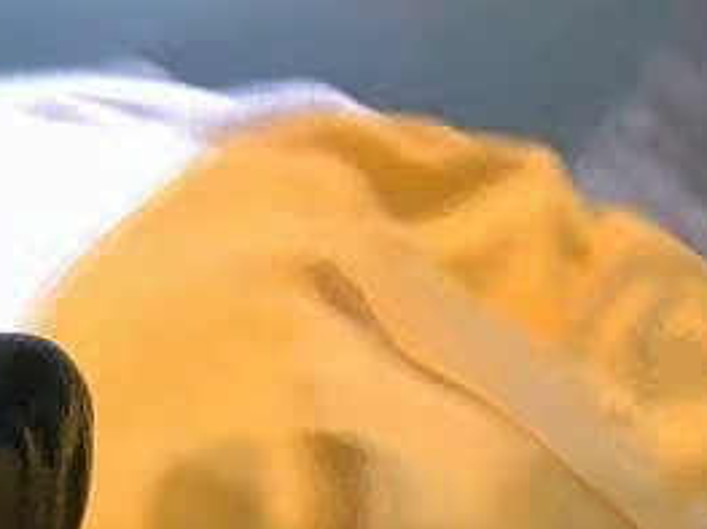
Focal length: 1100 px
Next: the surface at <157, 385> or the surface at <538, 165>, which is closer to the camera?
The surface at <157, 385>
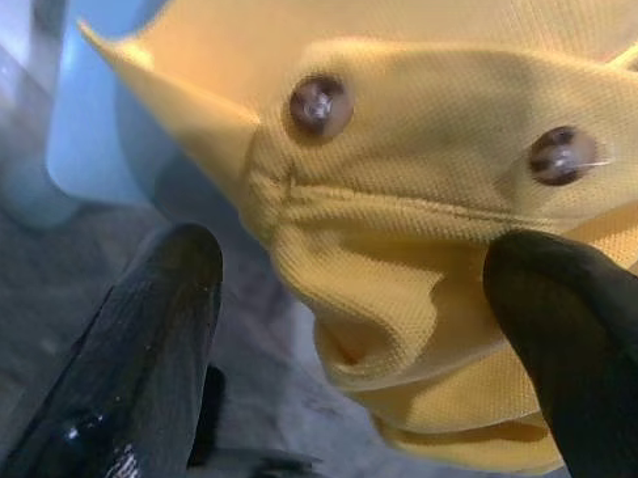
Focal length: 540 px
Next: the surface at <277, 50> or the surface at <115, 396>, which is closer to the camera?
The surface at <115, 396>
